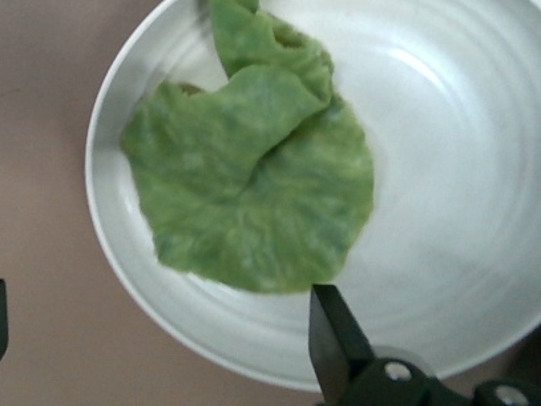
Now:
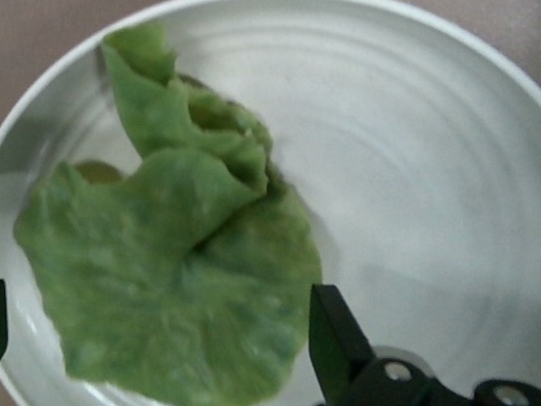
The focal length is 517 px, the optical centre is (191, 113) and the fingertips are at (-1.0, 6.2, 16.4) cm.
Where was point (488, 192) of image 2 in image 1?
[515, 108]
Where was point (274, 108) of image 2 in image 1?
[336, 38]
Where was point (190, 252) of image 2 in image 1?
[265, 156]
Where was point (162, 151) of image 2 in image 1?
[249, 67]
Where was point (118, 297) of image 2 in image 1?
[204, 196]
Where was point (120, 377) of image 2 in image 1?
[201, 267]
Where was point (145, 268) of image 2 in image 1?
[228, 169]
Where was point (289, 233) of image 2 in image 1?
[347, 140]
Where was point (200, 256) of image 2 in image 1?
[272, 160]
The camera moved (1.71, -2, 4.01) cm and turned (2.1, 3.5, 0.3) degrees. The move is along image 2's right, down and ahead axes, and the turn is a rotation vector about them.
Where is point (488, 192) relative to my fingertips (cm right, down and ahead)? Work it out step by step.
In image 1: (515, 108)
Lens distortion: small
With the camera's turn undone = (515, 108) rotated by (-2.1, -3.5, -0.3) degrees = (473, 125)
Shift in y = 125 - 192 = -67 px
Pixels from centre = 125 - 113 = 12 px
Depth = (focal length * move down - pixels from centre * move ahead) / shift = (517 * (-2) - 12 * 4.01) / (-67) = (-1034 - 48.12) / (-67) = -1082.12 / (-67) = 16.2 cm
Right of the camera = (x - centre x) * depth / focal length = (488 - 191) * 16.2 / 517 = 9.3 cm
Down from the camera = (y - centre y) * depth / focal length = (192 - 113) * 16.2 / 517 = 2.5 cm
Offset = (right, down, depth) - fingertips = (9.3, 2.5, 16.2) - (-1.0, 6.2, 16.4) = (10.3, -3.7, -0.2) cm
Between the fingers? no
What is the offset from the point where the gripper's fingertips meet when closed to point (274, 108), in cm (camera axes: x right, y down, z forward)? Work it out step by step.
In image 1: (336, 38)
Lens distortion: small
With the camera's turn undone = (336, 38) rotated by (-2.1, -3.5, -0.3) degrees = (302, 58)
Shift in y = 58 - 108 = -50 px
Pixels from centre = 58 - 113 = -55 px
Depth = (focal length * move down - pixels from centre * move ahead) / shift = (517 * (-2) - (-55) * 4.01) / (-50) = (-1034 - (-220.55)) / (-50) = -813.45 / (-50) = 16.3 cm
Right of the camera = (x - centre x) * depth / focal length = (274 - 191) * 16.3 / 517 = 2.6 cm
Down from the camera = (y - centre y) * depth / focal length = (108 - 113) * 16.3 / 517 = -0.2 cm
Offset = (right, down, depth) - fingertips = (2.6, -0.2, 16.3) - (-1.0, 6.2, 16.4) = (3.6, -6.4, -0.1) cm
Between the fingers? no
